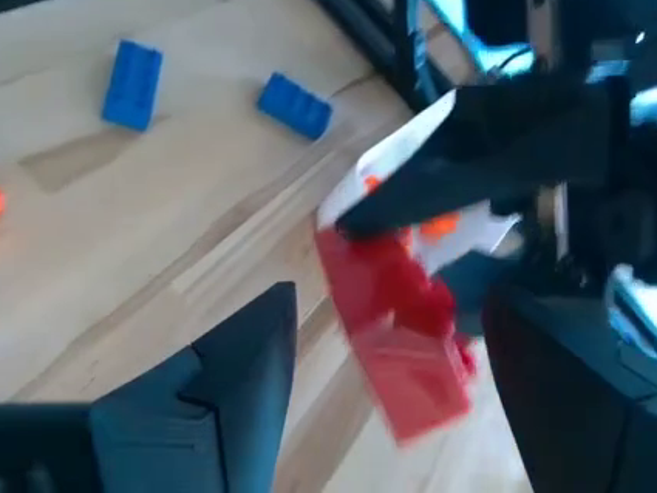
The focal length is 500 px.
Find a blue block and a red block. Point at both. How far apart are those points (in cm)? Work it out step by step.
Blue block: at (288, 104), depth ≈ 44.5 cm
Red block: at (394, 306), depth ≈ 14.3 cm
Offset in the image plane ≈ 14.2 cm
Depth offset = 44.5 − 14.3 = 30.2 cm
Distance = √(offset in the image plane² + depth offset²) = √(14.2² + 30.2²) = 33.4 cm
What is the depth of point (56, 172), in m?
0.333
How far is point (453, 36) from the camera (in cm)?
68.0
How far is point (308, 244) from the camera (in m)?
0.420
